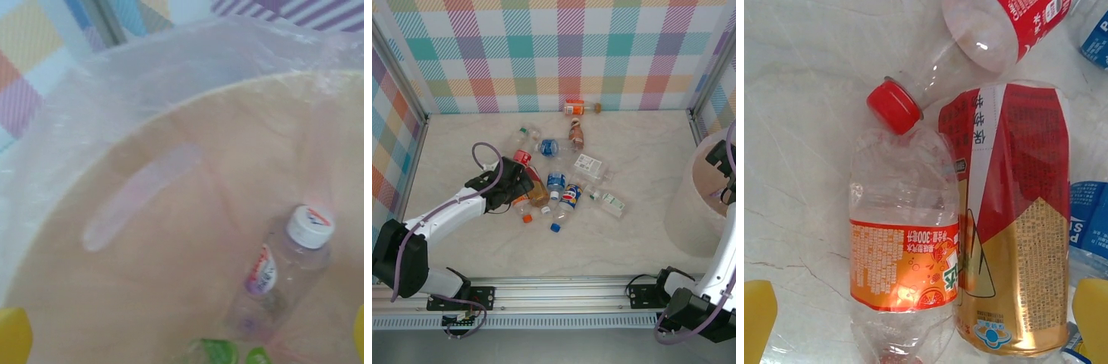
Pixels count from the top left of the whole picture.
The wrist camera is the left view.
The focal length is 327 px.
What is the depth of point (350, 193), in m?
0.213
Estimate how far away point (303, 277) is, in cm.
26.8
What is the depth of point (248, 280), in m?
0.305
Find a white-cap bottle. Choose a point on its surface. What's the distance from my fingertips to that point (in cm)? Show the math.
Where the fingertips would meet: pixel (191, 322), depth ≈ 9.3 cm
White-cap bottle: pixel (289, 265), depth ≈ 26.4 cm
Ahead = object depth − fingertip depth = 26.4 − 9.3 = 17.1 cm
Right of the fingertips ≈ 8.3 cm
Down from the fingertips ≈ 1.8 cm
Distance = √(ahead² + right² + down²) = √(17.1² + 8.3² + 1.8²) = 19.1 cm
